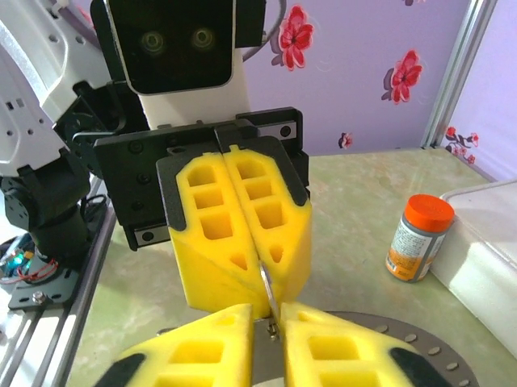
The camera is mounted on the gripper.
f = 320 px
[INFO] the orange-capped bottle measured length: 115 mm
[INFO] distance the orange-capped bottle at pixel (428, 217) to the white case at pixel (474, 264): 77 mm
